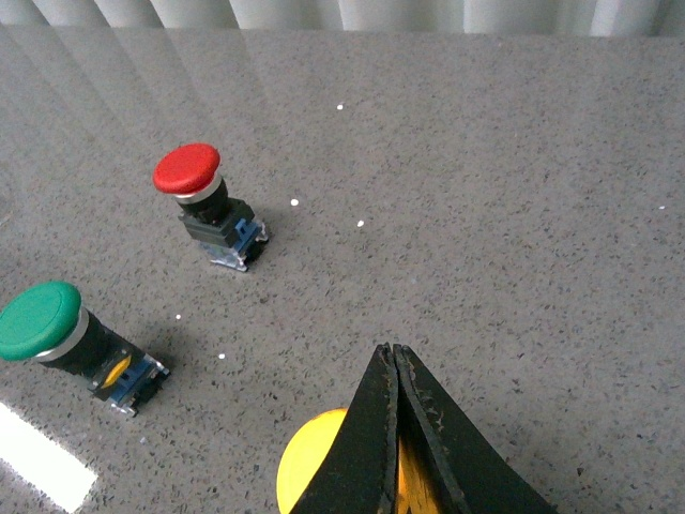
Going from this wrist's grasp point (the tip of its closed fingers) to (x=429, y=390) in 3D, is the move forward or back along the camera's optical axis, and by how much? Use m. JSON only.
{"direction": "back", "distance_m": 0.020}

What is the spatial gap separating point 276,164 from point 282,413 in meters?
0.191

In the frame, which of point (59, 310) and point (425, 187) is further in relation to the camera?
point (425, 187)

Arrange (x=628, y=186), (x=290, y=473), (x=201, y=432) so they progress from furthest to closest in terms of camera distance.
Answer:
(x=628, y=186)
(x=201, y=432)
(x=290, y=473)

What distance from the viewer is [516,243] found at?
23.4 centimetres

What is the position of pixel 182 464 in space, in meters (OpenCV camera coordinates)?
(-0.075, 0.094, 0.197)

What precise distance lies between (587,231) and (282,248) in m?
0.175

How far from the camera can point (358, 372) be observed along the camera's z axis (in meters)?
0.207

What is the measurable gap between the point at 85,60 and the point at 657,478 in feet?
2.279

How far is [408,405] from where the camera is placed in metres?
0.078

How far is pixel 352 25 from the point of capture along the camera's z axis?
17.36 inches

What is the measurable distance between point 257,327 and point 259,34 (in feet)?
1.220

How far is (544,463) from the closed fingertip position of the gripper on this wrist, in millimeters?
115

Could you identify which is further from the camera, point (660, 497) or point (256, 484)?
point (256, 484)

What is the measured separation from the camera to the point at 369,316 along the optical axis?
0.225 meters

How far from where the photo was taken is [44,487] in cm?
20.4

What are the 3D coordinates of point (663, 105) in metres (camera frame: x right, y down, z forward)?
(0.206, -0.101, 0.272)

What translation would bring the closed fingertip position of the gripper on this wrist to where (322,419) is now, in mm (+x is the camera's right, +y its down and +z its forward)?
(-14, 23, 24)

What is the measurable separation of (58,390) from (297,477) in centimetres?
19.4

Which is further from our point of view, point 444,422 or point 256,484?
point 256,484

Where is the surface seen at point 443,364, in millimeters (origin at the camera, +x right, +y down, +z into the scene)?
(47, 48, 201)

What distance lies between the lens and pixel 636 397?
175mm

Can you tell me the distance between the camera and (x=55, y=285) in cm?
18.1

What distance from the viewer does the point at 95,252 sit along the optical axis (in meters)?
0.307

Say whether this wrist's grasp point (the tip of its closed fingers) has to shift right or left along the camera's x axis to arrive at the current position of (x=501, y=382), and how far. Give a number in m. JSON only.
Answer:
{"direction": "right", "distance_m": 0.063}

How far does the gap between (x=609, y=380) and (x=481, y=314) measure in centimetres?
6.1

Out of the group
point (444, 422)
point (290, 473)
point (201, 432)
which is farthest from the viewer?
point (201, 432)
